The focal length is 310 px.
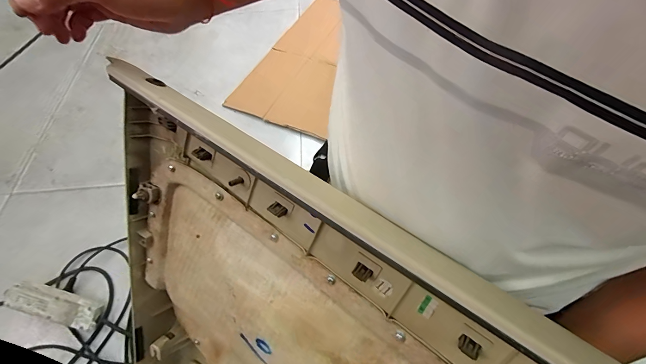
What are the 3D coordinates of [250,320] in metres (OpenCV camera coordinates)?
(-0.077, 0.149, 0.341)

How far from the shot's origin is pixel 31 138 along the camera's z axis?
3.143 ft

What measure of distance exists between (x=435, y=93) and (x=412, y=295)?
17.1 centimetres

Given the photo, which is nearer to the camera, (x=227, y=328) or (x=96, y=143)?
(x=227, y=328)

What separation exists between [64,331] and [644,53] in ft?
3.113

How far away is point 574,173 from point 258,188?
0.254m

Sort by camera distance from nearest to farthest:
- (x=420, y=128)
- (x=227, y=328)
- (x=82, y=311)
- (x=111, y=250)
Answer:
1. (x=420, y=128)
2. (x=227, y=328)
3. (x=82, y=311)
4. (x=111, y=250)

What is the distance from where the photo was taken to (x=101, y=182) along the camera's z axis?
2.925 feet

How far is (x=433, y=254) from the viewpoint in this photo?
0.228 m

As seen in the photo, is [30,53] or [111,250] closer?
[111,250]

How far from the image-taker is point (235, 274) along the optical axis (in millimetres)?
348

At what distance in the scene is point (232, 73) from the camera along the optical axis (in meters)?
1.102

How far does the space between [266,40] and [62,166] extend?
0.758 meters

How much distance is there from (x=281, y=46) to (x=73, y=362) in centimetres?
102.8

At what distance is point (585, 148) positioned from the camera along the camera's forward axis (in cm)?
14.1

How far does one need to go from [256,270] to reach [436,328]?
0.616 ft

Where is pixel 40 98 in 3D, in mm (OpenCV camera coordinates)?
(-942, -278, 1073)

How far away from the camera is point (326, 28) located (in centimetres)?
112.0

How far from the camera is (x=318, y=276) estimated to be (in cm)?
30.8

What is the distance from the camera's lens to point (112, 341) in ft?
2.176

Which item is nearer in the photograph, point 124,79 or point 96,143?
point 124,79

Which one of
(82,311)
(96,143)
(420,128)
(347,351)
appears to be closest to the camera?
(420,128)

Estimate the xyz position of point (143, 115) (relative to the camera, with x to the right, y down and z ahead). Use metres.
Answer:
(-0.218, -0.082, 0.388)
